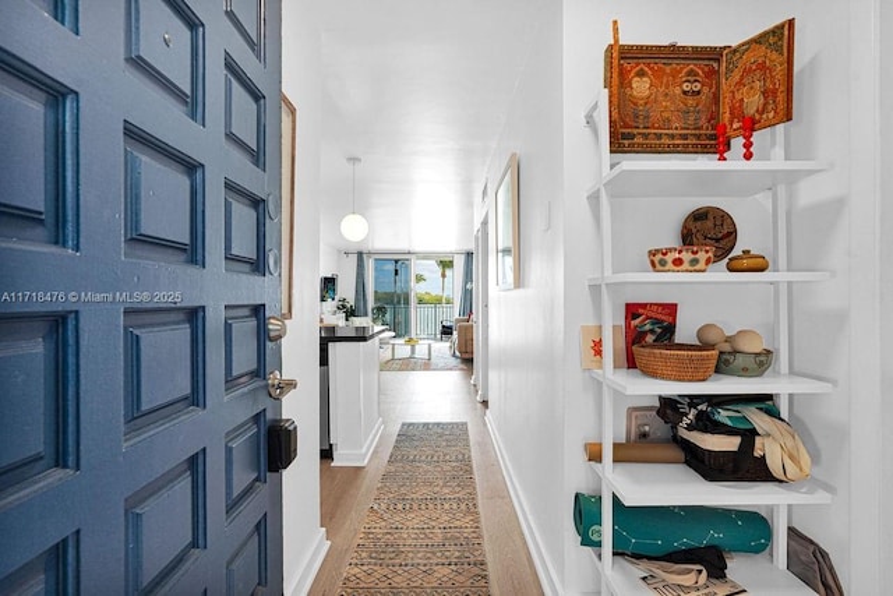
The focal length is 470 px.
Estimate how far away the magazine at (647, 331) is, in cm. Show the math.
Edge pixels: (633, 302), (633, 368)
True size ≈ 22.6 cm
Size in pixels = 368 − 302 = 66 px
Distance from the camera = focal length × true size ÷ size in pixels = 470 × 22.6 ÷ 66 = 160.9 cm
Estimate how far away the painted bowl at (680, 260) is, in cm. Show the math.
Edge pixels: (647, 258), (713, 258)
True size ≈ 19.3 cm
Size in pixels = 713 − 647 = 66 px
Distance from the camera = focal length × true size ÷ size in pixels = 470 × 19.3 ÷ 66 = 137.4 cm
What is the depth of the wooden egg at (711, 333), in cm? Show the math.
Edge pixels: (695, 335), (726, 335)
True size ≈ 9.7 cm
Size in pixels = 726 − 695 = 31 px
Distance from the camera = focal length × true size ÷ size in pixels = 470 × 9.7 ÷ 31 = 147.1 cm
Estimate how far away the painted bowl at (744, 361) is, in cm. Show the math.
Edge pixels: (716, 366), (772, 362)
True size ≈ 16.9 cm
Size in pixels = √((772 − 716)² + (366 − 362)²) = 56 px
Distance from the camera = focal length × true size ÷ size in pixels = 470 × 16.9 ÷ 56 = 141.8 cm
